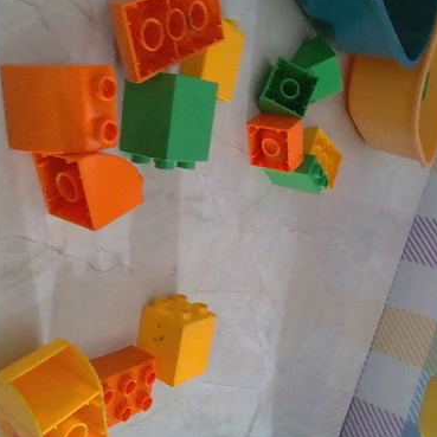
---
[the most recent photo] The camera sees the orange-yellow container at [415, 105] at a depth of 374 mm.
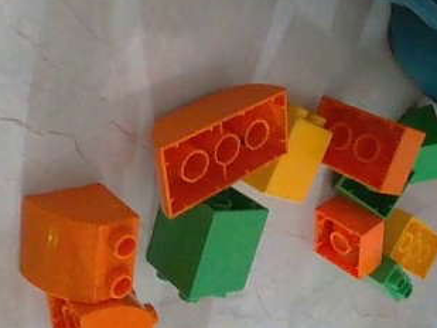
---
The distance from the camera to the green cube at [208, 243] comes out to 215 mm.
